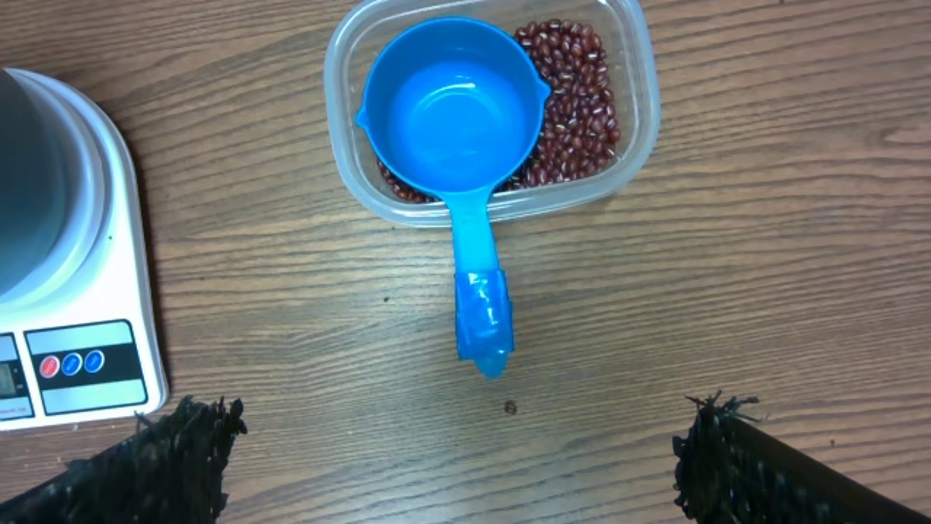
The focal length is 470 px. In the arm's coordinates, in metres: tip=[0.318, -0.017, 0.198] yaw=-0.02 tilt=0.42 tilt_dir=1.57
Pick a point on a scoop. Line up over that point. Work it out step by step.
Scoop: pixel (454, 109)
Spot straight below the gripper: (464, 332)
Error right in the picture ≈ -0.006 m
Error up in the picture ≈ 0.118 m
Picture right, in the arm's axes = (cos(yaw), sin(yaw)) = (cos(-0.02), sin(-0.02)) = (1.000, -0.020)
Picture up, in the arm's axes = (-sin(yaw), cos(yaw)) = (0.020, 1.000)
Move = error right × picture right + error up × picture up = -0.006 × (1.000, -0.020) + 0.118 × (0.020, 1.000) = (-0.004, 0.118) m
Target = tip + move = (0.318, -0.017) + (-0.004, 0.118) = (0.314, 0.101) m
Length of the move = √((-0.004)² + 0.118²) = 0.118 m
Lined up before the move (within 0.02 m)? 0.118 ≥ 0.02, so no
